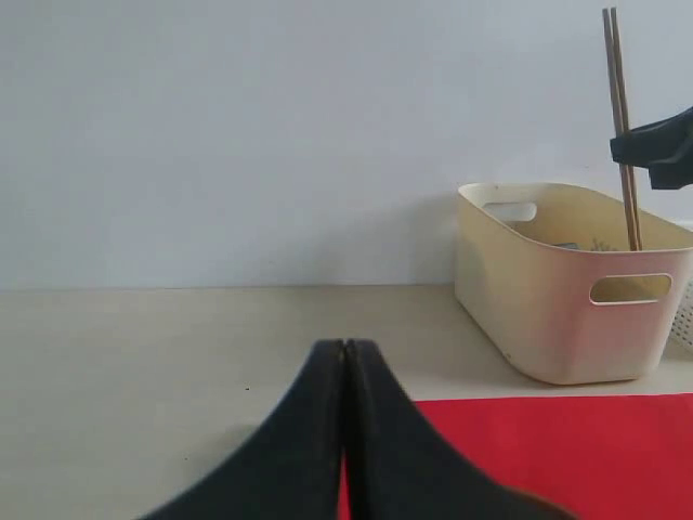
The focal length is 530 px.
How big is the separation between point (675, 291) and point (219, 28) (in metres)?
0.523

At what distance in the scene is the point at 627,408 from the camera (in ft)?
1.526

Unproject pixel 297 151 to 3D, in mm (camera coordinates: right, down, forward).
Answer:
(-57, -102, 641)

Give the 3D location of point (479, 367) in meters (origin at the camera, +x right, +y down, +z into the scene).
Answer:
(0.135, 0.133, 0.539)

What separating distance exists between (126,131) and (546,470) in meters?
0.542

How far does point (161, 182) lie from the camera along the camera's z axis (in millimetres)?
642

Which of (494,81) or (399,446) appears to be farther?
(494,81)

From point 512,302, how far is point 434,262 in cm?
19.8

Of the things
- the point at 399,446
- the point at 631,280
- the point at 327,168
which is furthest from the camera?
the point at 327,168

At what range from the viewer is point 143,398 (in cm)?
48.1

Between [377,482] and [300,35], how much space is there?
58.7cm

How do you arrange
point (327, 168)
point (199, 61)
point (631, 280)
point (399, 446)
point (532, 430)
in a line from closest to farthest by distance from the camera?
point (399, 446) → point (532, 430) → point (631, 280) → point (199, 61) → point (327, 168)

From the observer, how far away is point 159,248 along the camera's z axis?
673 millimetres

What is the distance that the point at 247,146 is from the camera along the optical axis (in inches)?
24.99

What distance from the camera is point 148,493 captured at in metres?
0.380

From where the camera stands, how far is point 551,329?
0.487 metres

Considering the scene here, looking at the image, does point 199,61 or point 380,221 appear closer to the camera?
point 199,61

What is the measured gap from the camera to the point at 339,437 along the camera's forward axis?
0.091m

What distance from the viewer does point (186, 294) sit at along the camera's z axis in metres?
0.676

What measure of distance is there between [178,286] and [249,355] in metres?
0.197

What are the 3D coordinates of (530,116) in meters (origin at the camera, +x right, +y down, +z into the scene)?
(0.224, -0.145, 0.649)

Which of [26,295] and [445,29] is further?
[26,295]

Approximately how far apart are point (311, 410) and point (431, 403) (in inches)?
16.16
